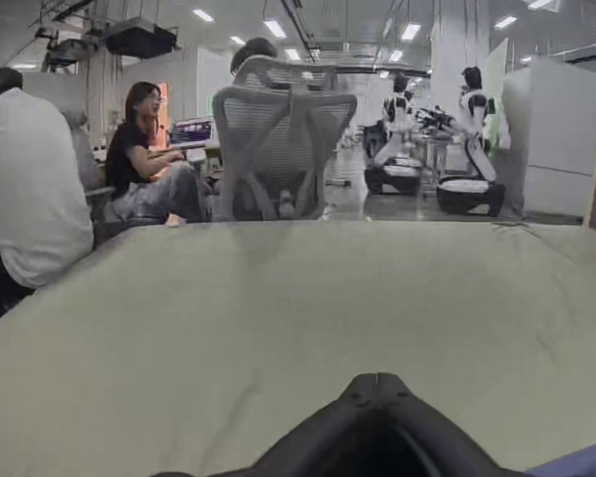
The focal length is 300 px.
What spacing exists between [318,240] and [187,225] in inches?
21.79

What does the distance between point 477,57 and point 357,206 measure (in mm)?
4319

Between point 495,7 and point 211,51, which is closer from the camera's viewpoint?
point 495,7

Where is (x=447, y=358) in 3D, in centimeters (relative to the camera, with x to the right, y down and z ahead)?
(21.3, 17.9, 37.5)

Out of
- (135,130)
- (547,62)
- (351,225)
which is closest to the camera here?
(351,225)

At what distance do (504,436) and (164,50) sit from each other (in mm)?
8142

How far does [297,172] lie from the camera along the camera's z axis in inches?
44.52

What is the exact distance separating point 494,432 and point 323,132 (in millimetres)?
1017

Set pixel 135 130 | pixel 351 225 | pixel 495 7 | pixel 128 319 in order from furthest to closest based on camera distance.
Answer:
pixel 495 7 → pixel 135 130 → pixel 351 225 → pixel 128 319

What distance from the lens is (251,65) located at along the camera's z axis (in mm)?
892

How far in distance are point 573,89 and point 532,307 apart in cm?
317.7

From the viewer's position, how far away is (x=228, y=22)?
6.20 m

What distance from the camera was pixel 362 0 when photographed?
559.9cm

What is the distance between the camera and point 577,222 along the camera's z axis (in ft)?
7.12

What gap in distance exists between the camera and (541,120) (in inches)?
84.24

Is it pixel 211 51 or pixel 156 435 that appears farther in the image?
pixel 211 51

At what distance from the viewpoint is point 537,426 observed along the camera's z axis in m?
0.23

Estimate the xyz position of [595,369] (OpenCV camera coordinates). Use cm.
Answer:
(44.0, 20.6, 26.2)

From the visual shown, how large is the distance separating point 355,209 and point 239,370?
2828 mm

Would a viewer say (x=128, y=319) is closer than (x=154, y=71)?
Yes

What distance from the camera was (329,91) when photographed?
0.95 metres

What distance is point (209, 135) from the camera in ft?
6.59

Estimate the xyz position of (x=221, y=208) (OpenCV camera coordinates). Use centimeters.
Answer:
(-29.7, -11.4, 113.6)
